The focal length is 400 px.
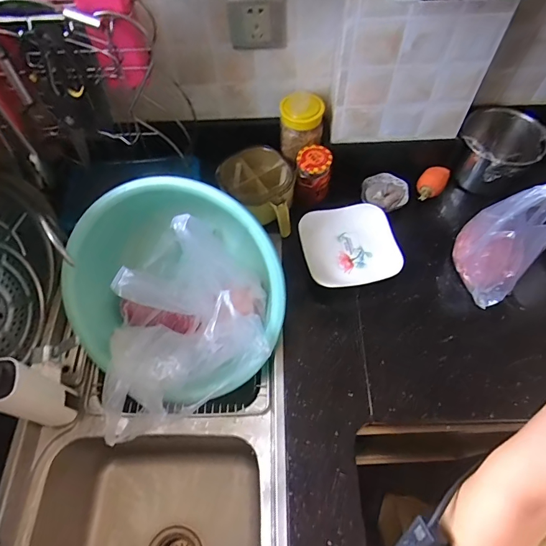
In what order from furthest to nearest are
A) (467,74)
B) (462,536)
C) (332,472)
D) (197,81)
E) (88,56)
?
(197,81)
(467,74)
(332,472)
(88,56)
(462,536)

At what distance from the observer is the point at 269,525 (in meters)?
0.586

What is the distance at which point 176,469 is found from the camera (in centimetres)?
79.8

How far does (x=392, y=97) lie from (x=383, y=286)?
1.107 feet

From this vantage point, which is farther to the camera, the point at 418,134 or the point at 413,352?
the point at 418,134

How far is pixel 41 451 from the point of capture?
647 mm

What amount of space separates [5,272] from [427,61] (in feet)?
2.493

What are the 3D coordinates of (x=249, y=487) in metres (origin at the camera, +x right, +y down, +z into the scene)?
(-0.046, 0.425, 0.790)

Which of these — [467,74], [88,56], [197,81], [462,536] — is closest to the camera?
[462,536]

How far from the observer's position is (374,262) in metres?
0.747

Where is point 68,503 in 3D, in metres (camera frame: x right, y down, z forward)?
(-0.381, 0.429, 0.742)

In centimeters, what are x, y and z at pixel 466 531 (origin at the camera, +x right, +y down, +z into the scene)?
(18.6, 24.8, 38.3)

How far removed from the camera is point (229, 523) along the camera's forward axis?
77.4cm

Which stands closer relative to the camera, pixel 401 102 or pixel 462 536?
pixel 462 536

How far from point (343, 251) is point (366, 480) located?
820 millimetres

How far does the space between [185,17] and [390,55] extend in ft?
1.100

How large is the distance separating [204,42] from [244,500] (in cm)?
85.0

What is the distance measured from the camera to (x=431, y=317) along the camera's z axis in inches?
27.84

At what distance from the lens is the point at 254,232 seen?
633 millimetres

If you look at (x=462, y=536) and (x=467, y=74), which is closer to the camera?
(x=462, y=536)

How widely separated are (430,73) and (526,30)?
0.157 meters

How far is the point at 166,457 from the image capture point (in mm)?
800

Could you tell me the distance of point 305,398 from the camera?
64.3 cm
